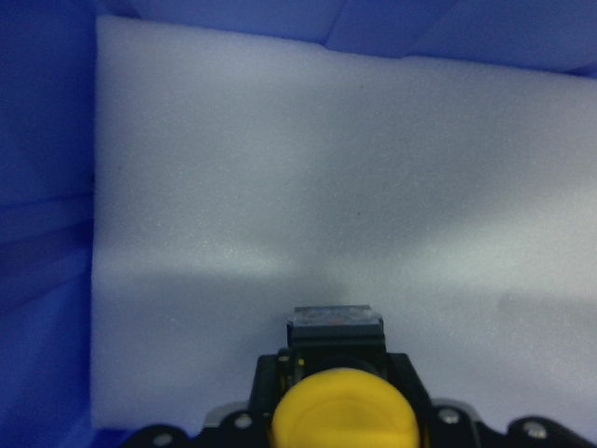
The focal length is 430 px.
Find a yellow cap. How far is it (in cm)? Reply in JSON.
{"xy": [339, 408], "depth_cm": 11.6}
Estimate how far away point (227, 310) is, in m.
0.189
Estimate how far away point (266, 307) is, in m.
0.191
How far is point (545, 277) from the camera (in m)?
0.198
